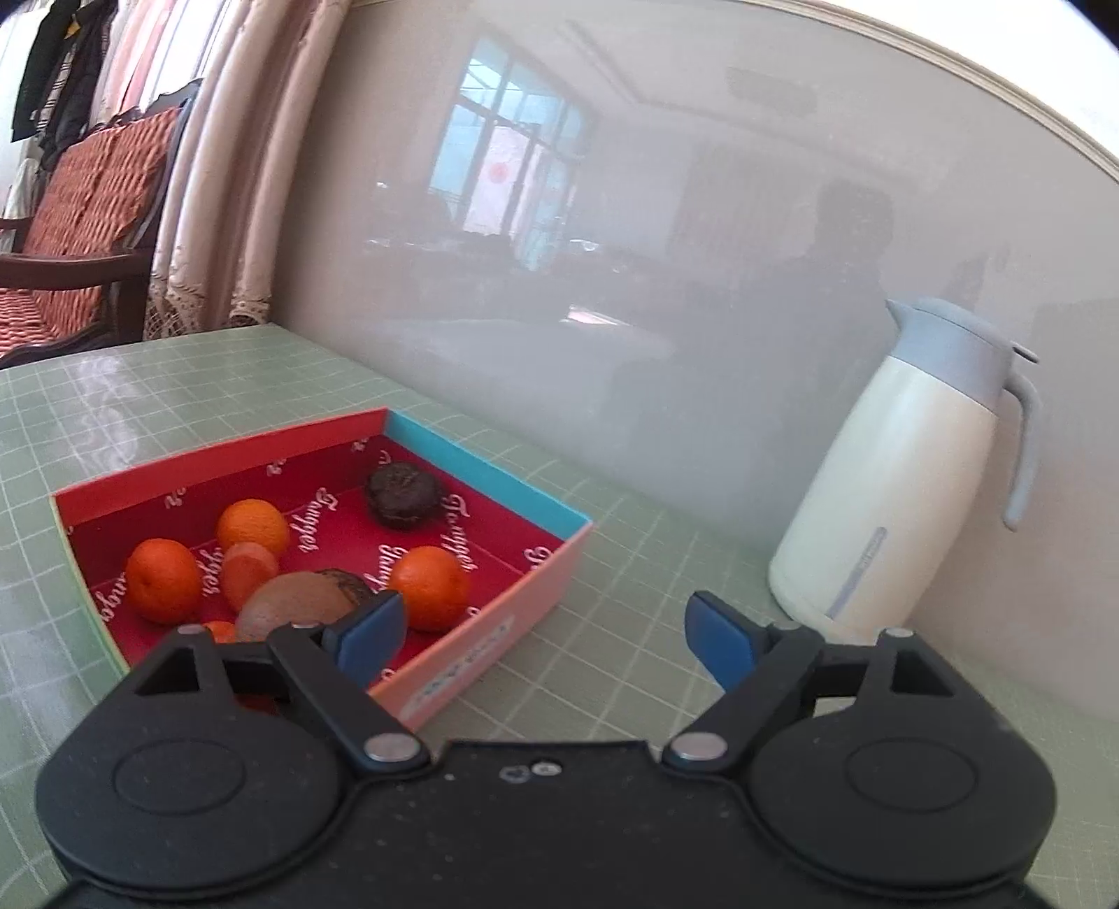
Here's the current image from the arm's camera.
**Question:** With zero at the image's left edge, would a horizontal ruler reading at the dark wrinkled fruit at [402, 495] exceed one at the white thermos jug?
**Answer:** No

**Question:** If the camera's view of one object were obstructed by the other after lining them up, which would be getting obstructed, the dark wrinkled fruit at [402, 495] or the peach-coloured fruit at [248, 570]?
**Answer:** The dark wrinkled fruit

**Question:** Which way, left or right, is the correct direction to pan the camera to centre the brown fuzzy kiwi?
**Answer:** Left

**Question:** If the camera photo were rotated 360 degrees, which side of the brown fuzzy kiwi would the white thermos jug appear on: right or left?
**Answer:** Right

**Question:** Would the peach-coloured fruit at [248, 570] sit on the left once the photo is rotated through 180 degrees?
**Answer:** No

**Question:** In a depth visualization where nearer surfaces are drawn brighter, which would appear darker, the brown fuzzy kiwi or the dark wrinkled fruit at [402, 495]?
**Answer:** The dark wrinkled fruit

